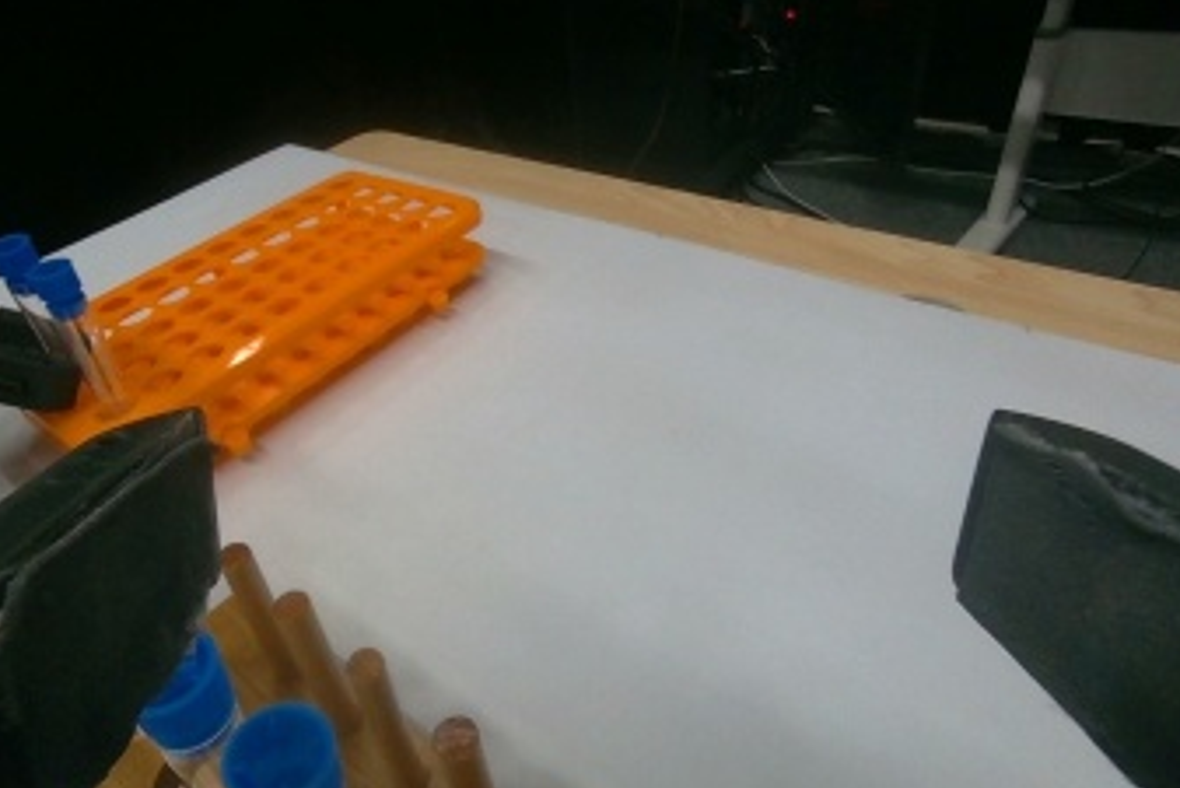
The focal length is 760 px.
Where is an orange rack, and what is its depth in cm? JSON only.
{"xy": [236, 327], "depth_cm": 36.3}
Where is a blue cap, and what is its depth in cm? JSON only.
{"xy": [281, 765], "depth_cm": 11.1}
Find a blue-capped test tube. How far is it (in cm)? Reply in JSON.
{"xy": [50, 274], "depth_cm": 28.1}
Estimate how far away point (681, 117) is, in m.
1.60
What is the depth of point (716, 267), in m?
0.43
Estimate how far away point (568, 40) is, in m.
1.54
